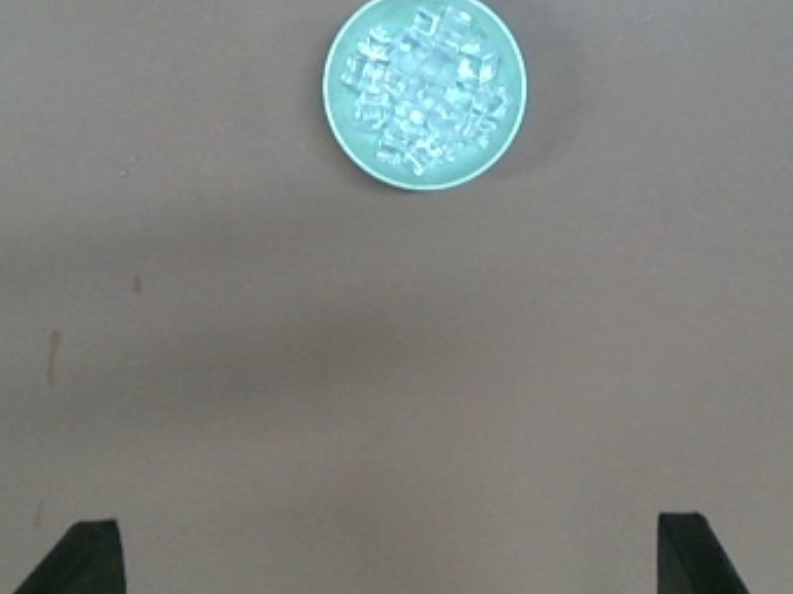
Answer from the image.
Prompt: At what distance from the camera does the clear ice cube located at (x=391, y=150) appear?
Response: 0.627 m

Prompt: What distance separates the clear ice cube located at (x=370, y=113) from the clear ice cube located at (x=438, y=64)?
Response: 0.057 m

